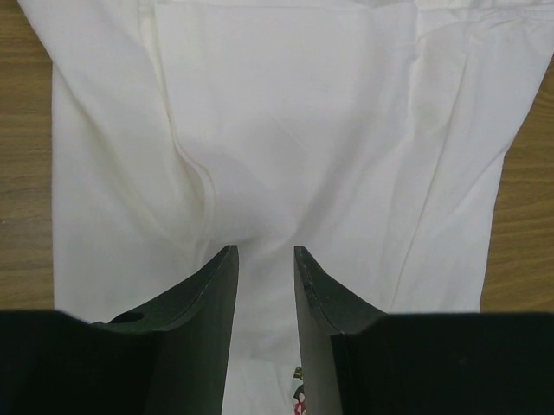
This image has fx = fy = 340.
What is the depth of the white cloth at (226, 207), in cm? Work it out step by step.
Real size ≈ 26.5 cm
Edge pixels: (54, 207), (492, 207)
Size in pixels = 492 - 54 = 438 px
Distance = focal length × real size / size in pixels = 340 × 26.5 / 438 = 20.6 cm
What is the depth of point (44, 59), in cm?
16.4
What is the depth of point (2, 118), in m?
0.16
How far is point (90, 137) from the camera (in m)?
0.17
